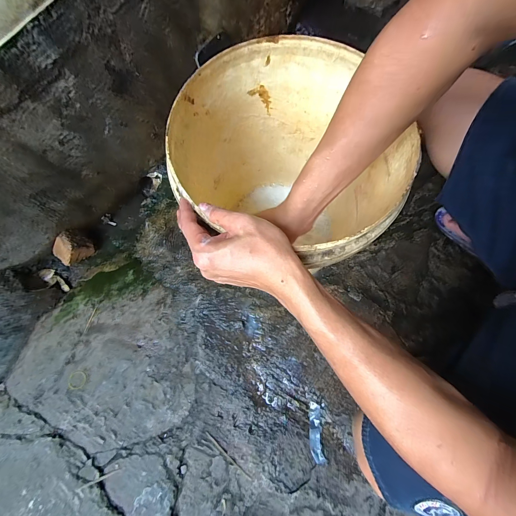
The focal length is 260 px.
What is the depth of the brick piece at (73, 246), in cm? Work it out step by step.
Endpoints: (53, 255), (88, 238)
Real span: about 10.5 cm
Span in the image = sqrt((88 - 53)^2 + (255 - 238)^2) = 39 px
Distance = focal length * real span / span in the image = 260 * 10.5 / 39 = 70.0 cm
